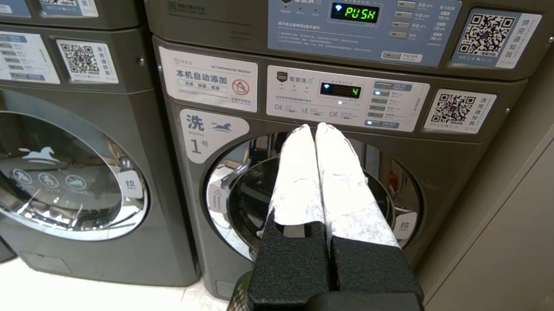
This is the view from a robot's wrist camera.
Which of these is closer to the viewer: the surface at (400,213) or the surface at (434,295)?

The surface at (400,213).

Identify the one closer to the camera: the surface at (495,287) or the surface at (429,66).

The surface at (429,66).

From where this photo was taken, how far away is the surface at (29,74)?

About 67.3 cm.

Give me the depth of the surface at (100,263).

About 117.1 cm.

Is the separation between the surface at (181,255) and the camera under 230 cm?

Yes.

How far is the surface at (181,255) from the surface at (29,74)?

About 69.9 cm.

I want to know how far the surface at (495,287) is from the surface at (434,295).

About 16.6 cm.

